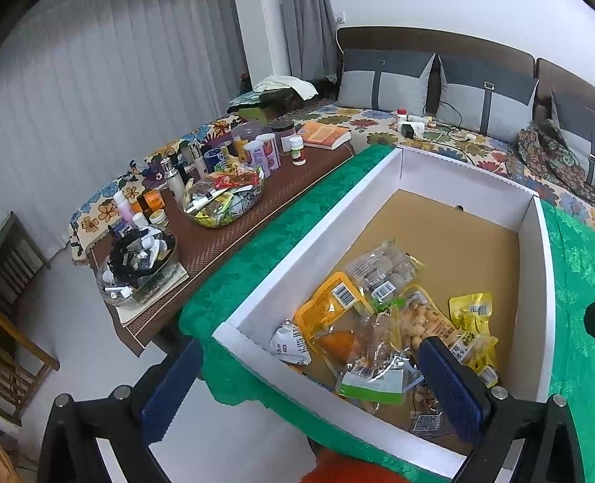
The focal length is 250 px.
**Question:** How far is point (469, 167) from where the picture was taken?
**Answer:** 39.2cm

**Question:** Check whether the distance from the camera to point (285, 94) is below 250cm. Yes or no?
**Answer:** yes

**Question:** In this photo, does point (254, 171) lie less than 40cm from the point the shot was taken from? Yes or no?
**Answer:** no

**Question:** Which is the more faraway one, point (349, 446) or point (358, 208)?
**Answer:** point (358, 208)

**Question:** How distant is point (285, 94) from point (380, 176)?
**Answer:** 118.5cm

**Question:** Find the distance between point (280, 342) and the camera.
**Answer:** 28.1cm

